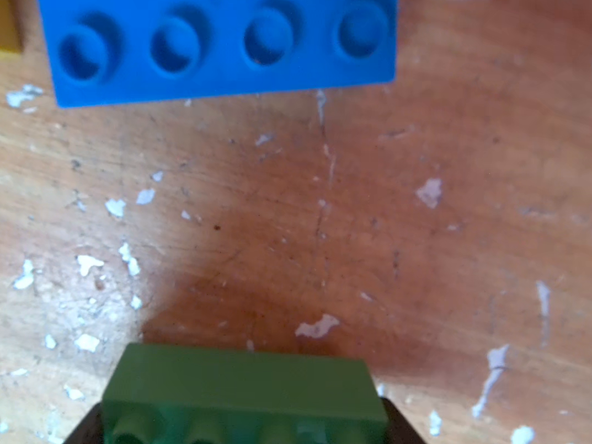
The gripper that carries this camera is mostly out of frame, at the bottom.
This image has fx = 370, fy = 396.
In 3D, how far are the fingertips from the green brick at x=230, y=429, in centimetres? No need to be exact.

2cm

